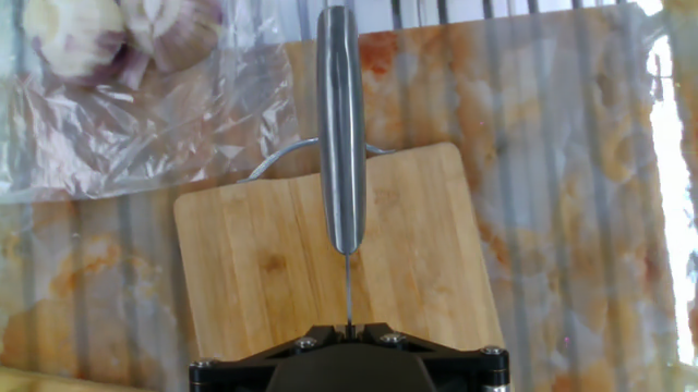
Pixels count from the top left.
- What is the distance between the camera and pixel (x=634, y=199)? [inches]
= 16.8
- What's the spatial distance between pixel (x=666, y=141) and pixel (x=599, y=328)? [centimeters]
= 17.4
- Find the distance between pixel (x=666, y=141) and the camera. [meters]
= 0.432
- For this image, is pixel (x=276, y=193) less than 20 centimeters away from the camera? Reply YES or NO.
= NO
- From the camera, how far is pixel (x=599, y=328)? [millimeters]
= 420
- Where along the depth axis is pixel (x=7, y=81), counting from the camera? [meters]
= 0.406
